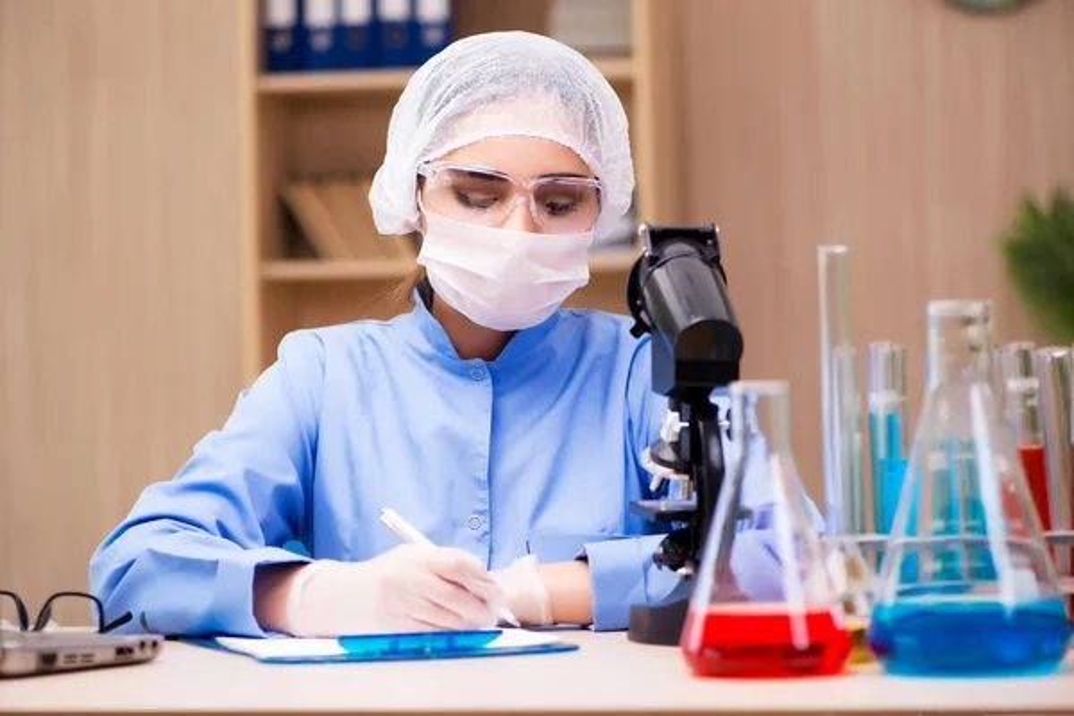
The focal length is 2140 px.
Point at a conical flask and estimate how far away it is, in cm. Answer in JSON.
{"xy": [965, 530], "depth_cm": 125.9}
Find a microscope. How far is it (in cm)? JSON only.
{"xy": [691, 414], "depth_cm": 148.7}
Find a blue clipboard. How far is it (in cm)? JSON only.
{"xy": [391, 648], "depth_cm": 140.8}
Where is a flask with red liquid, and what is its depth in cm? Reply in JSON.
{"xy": [767, 561], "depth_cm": 125.6}
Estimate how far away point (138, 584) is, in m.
1.66
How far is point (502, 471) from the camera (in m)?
1.95
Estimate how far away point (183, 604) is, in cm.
161.0
